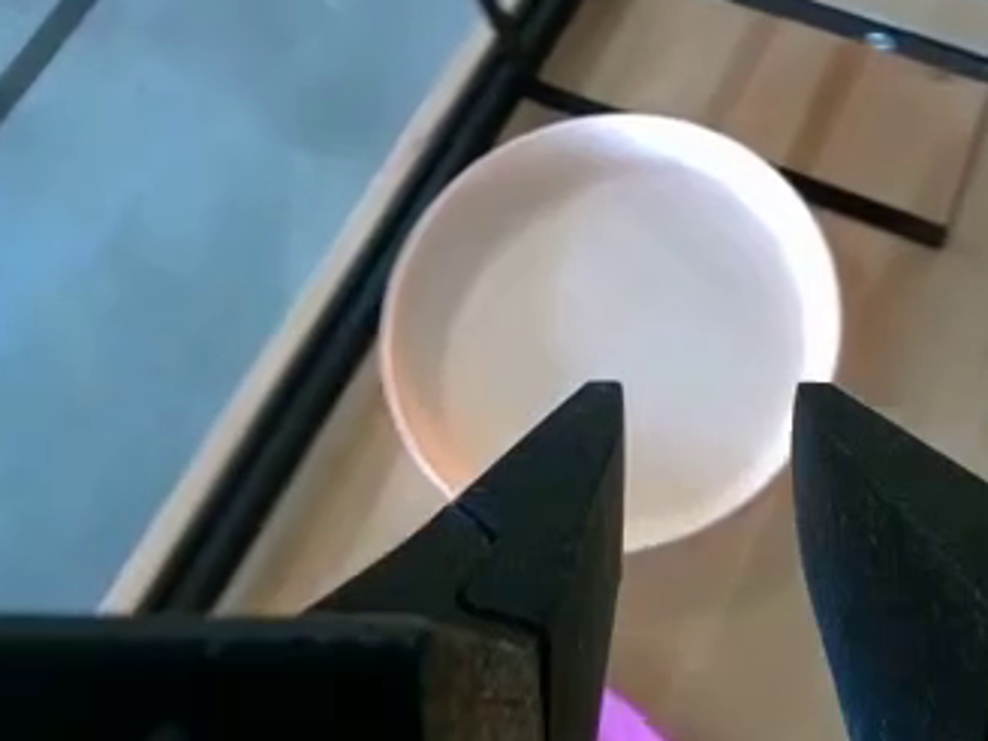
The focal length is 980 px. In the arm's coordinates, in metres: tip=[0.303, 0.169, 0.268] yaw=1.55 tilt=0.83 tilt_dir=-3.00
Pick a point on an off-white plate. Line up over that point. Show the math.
Off-white plate: pixel (612, 260)
Where the gripper would land: (794, 652)
Offset right in the picture ≈ -0.066 m
Offset up in the picture ≈ 0.161 m
Picture right, in the arm's axes = (cos(yaw), sin(yaw)) = (cos(1.55), sin(1.55)) = (0.021, 1.000)
Picture up, in the arm's axes = (-sin(yaw), cos(yaw)) = (-1.000, 0.021)
Move = offset right × picture right + offset up × picture up = -0.066 × (0.021, 1.000) + 0.161 × (-1.000, 0.021) = (-0.162, -0.063) m
Target = tip + move = (0.303, 0.169) + (-0.162, -0.063) = (0.141, 0.106) m
Length of the move = √((-0.162)² + (-0.063)²) = 0.174 m
Lined up already (within 0.02 m)? 0.174 ≥ 0.02, so no
